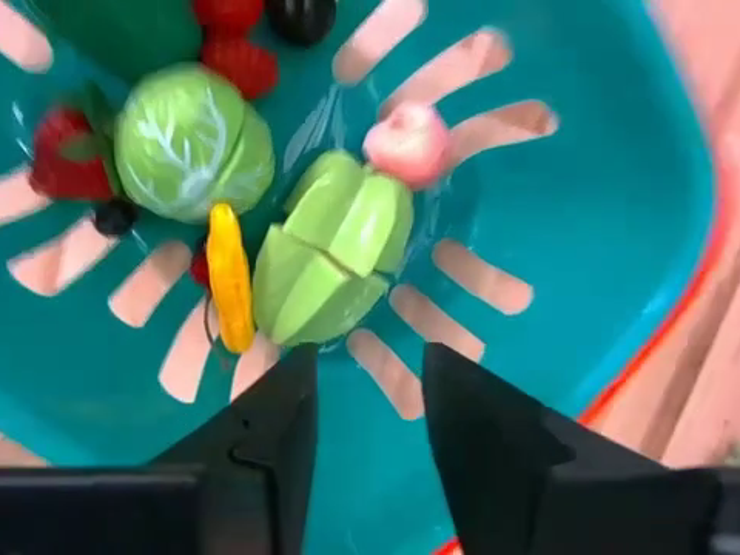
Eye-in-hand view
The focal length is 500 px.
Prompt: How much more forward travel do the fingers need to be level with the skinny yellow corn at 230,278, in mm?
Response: 61 mm

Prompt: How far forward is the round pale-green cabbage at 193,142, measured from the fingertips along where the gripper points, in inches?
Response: 2 in

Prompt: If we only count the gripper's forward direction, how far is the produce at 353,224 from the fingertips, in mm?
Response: 64 mm

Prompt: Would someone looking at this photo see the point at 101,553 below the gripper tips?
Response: Yes

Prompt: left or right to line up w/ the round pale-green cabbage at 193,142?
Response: Left

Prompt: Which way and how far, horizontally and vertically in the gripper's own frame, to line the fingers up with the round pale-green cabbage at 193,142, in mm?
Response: 51 mm left, 44 mm up

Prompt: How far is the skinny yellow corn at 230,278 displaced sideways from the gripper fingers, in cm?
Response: 4 cm left

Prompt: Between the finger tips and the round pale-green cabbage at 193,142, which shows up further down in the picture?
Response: The finger tips

